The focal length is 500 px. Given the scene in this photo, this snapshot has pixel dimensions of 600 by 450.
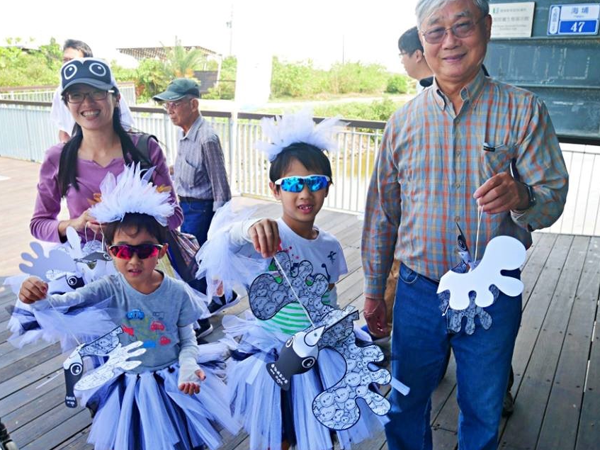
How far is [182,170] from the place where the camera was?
3.02 meters

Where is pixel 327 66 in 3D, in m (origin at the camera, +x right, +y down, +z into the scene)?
(1.30, -7.43, 23.73)

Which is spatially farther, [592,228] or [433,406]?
[592,228]

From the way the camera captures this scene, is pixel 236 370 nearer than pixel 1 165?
Yes

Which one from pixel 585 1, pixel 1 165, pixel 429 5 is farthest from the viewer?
pixel 1 165

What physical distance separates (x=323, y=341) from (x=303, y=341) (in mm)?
106

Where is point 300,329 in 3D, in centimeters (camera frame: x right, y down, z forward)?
(0, 30, 145)

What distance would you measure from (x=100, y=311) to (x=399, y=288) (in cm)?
86

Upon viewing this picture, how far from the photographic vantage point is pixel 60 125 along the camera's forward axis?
265cm

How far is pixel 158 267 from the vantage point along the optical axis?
166 centimetres

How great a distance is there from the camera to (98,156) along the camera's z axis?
5.56 feet

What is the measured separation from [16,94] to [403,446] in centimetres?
1070

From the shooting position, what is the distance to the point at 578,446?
2017 millimetres

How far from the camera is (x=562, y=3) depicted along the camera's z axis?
3.14m

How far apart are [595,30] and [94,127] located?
3025 millimetres

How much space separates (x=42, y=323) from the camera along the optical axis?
1.32m

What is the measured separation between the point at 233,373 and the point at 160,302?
11.7 inches

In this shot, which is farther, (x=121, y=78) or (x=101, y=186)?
(x=121, y=78)

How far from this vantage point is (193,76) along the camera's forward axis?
2274 centimetres

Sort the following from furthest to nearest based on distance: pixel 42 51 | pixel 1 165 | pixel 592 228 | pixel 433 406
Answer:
pixel 42 51 > pixel 1 165 > pixel 592 228 > pixel 433 406

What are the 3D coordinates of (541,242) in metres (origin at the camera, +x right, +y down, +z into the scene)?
(2.20, 0.16, 4.64)

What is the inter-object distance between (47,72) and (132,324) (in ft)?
63.8

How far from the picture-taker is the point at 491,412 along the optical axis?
1.41 meters
